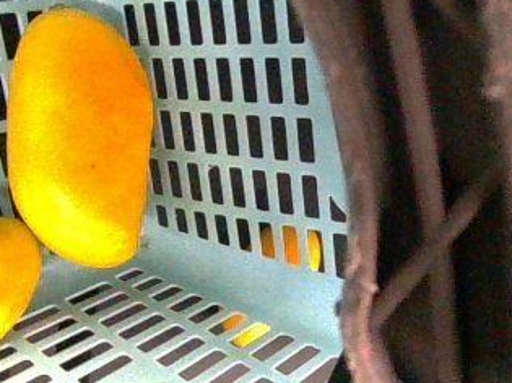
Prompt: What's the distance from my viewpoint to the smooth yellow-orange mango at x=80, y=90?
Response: 26.8 cm

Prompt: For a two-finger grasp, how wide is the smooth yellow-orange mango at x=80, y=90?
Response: 5.7 cm

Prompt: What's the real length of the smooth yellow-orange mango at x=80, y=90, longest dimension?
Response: 10.6 cm

